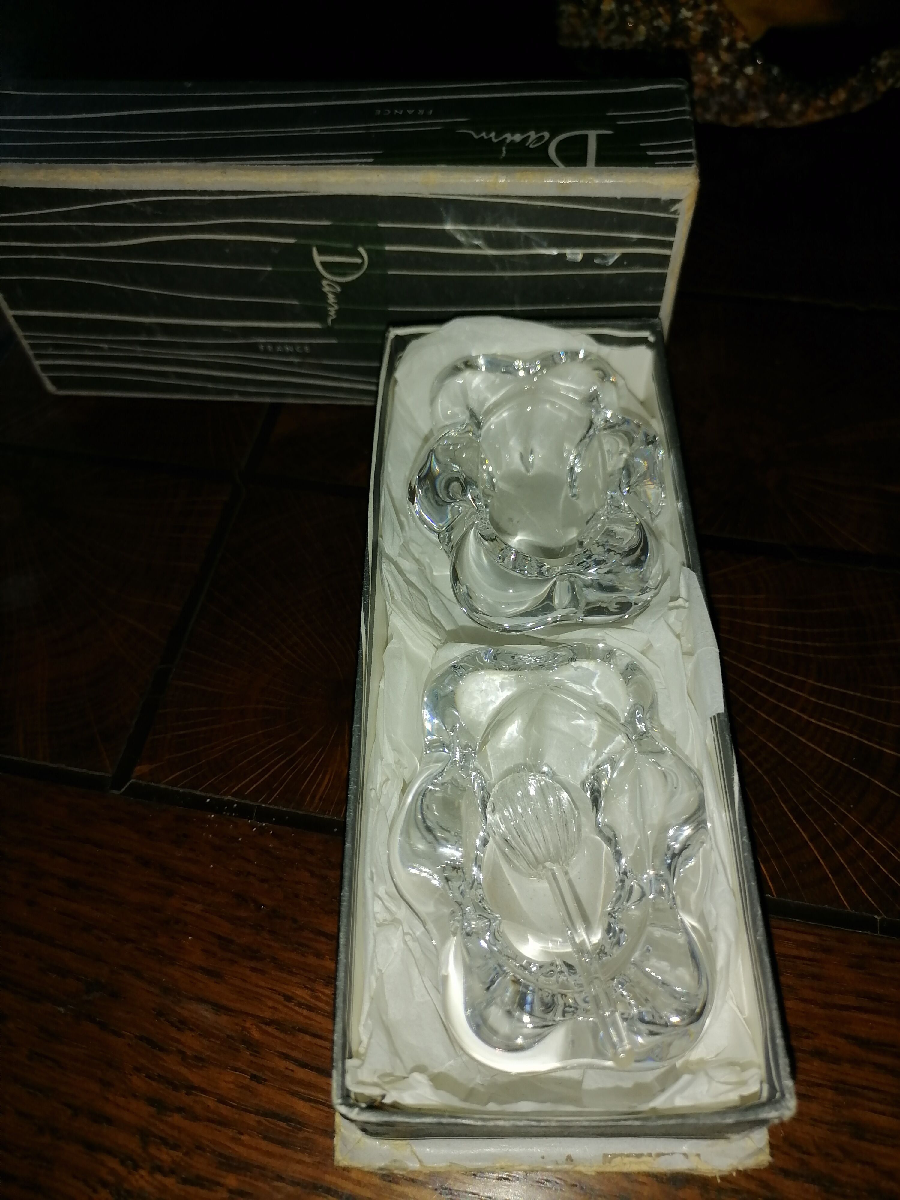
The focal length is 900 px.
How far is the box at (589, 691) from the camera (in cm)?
23.8
